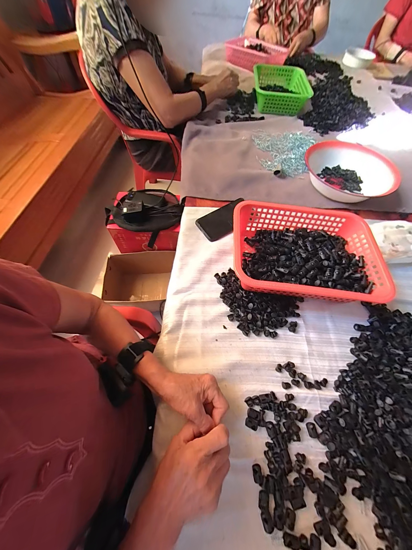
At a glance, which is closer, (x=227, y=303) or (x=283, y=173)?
(x=227, y=303)

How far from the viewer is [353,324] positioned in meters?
0.410

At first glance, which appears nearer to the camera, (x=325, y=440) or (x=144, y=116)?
(x=325, y=440)

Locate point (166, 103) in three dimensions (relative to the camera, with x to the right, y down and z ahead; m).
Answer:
(-0.125, -0.541, 0.631)

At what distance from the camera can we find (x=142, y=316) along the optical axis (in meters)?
0.448

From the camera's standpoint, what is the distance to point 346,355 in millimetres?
384

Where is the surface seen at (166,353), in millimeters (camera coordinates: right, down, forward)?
(-74, 146, 372)

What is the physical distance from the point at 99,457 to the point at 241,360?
0.244 m

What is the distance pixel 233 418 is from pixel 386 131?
113.2 cm

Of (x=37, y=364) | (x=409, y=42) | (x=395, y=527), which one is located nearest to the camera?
(x=37, y=364)

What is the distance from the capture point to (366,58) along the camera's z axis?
1.069 meters

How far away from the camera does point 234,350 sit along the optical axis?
38.1 centimetres

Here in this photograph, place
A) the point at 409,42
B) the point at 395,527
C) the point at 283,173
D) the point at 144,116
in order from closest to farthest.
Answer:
the point at 395,527 < the point at 283,173 < the point at 144,116 < the point at 409,42

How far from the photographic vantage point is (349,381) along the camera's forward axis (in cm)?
35.6

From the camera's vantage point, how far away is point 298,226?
48.0 centimetres

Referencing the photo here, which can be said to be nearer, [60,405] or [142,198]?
[60,405]

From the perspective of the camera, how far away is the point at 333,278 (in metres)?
0.395

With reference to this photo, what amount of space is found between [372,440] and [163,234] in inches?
29.64

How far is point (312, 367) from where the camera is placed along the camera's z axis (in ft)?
1.217

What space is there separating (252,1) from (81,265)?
1.731m

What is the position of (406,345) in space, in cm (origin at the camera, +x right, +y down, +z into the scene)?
(36.0, 12.8, 35.9)

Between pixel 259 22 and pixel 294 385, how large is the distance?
72.27 inches

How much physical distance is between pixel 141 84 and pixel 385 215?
2.535 feet
